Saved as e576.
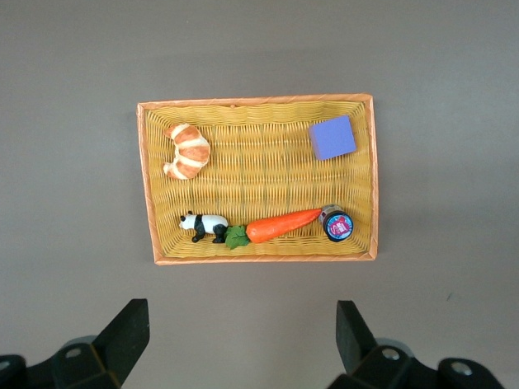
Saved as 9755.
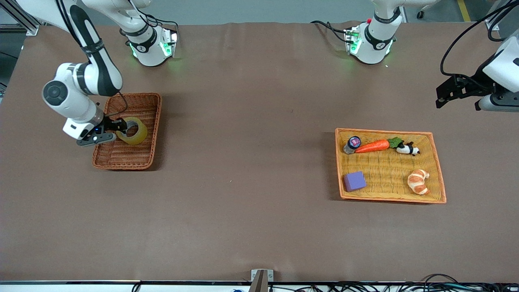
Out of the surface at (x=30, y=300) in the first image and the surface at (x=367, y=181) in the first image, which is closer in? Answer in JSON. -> {"answer": "surface at (x=367, y=181) in the first image"}
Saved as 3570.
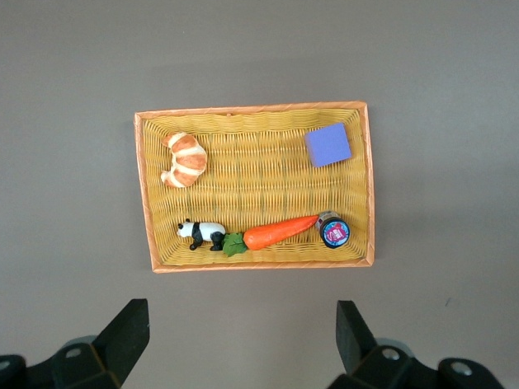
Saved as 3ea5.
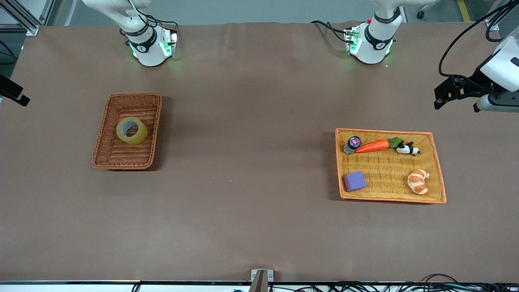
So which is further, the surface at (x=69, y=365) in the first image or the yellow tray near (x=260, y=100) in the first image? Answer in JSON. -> {"answer": "yellow tray near (x=260, y=100) in the first image"}
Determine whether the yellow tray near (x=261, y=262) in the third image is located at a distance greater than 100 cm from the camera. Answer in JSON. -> {"answer": false}
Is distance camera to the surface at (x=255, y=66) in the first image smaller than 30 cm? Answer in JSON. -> {"answer": false}
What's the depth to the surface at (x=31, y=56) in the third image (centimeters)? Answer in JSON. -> {"answer_cm": 60.7}
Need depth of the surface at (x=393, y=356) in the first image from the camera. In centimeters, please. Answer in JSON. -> {"answer_cm": 10.2}
